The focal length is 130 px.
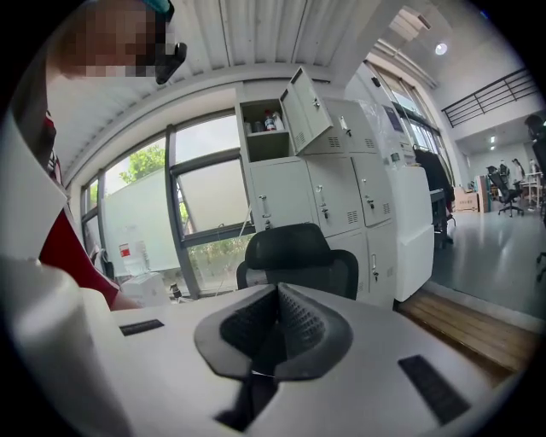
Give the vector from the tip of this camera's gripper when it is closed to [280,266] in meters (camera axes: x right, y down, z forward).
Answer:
(0.030, 0.141, 0.422)

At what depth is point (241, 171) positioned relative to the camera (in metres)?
1.399

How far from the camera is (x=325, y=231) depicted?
0.648 m

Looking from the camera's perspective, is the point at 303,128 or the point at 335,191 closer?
the point at 303,128

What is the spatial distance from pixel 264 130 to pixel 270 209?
1.895ft

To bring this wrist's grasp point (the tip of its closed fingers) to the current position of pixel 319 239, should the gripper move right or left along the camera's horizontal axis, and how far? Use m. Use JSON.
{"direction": "right", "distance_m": 0.174}

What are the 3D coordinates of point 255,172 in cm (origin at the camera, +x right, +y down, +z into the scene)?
(-9.5, -23.7, 61.5)

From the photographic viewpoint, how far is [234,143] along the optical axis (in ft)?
4.444

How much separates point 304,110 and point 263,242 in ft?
2.133

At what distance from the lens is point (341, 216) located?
657mm

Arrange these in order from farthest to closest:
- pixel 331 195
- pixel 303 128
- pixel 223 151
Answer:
pixel 223 151, pixel 331 195, pixel 303 128

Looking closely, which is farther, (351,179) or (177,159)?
(177,159)

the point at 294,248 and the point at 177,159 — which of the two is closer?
the point at 294,248

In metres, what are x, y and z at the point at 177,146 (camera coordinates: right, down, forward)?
(-1.250, -0.953, 1.292)

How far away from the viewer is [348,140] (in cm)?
66.4

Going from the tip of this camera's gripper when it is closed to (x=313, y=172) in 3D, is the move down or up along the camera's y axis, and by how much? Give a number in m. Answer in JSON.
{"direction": "up", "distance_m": 0.304}

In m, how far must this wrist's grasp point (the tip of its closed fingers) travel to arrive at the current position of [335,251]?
0.477

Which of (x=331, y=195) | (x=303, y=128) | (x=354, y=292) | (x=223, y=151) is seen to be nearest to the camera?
(x=354, y=292)

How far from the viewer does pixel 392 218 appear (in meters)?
0.700

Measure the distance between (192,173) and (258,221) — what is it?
49.98 inches

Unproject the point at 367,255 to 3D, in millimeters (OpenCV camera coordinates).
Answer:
(565, 213, 681)

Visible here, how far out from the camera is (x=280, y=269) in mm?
535

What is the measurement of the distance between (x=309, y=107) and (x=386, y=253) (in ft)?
3.179

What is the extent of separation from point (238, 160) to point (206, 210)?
26.77 inches

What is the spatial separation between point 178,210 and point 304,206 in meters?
1.402

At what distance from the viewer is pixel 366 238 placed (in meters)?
0.678

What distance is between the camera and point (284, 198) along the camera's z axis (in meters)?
0.625
